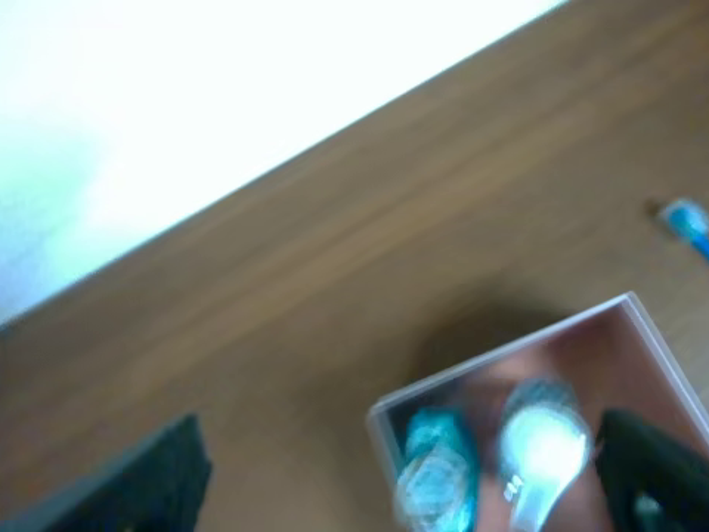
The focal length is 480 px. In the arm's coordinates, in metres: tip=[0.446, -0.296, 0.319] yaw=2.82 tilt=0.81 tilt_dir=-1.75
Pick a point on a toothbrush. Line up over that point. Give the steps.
Toothbrush: pixel (687, 219)
Spot straight below the gripper: (456, 438)
Gap right in the image ≈ 0.196 m
Gap up in the image ≈ 0.177 m
Image right, in the arm's axes = (cos(yaw), sin(yaw)) = (cos(2.82), sin(2.82)) = (-0.949, 0.316)
Image up, in the arm's axes = (-sin(yaw), cos(yaw)) = (-0.316, -0.949)
Move = gap right × image right + gap up × image up = 0.196 × (-0.949, 0.316) + 0.177 × (-0.316, -0.949) = (-0.242, -0.106) m
Goal = tip + move = (0.446, -0.296) + (-0.242, -0.106) = (0.204, -0.402) m
Distance to move = √((-0.242)² + (-0.106)²) = 0.264 m
Lined up to begin with (within 0.02 m)? 0.264 ≥ 0.02, so no
